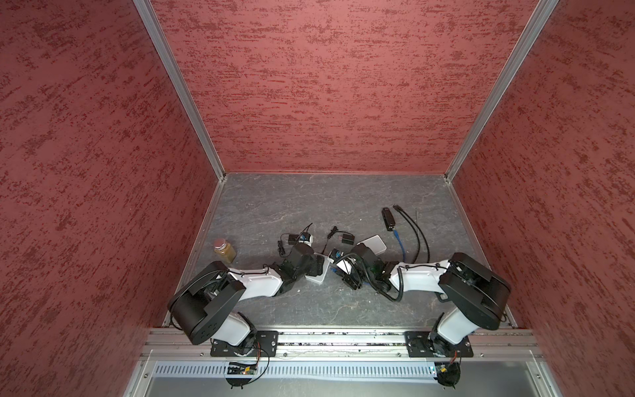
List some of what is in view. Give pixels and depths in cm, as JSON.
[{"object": "spice jar with brown contents", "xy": [226, 250], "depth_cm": 86.6}]
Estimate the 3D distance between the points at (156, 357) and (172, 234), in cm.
38.7
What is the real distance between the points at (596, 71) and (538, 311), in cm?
69.9
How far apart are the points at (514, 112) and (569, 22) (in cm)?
26.9
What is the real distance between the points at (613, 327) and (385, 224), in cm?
65.8
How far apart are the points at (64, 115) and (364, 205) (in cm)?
98.3
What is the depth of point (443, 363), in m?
0.74
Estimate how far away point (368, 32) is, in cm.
77.4
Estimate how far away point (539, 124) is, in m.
0.76
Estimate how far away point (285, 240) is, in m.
0.99
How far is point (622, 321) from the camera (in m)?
0.54
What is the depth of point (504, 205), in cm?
90.6
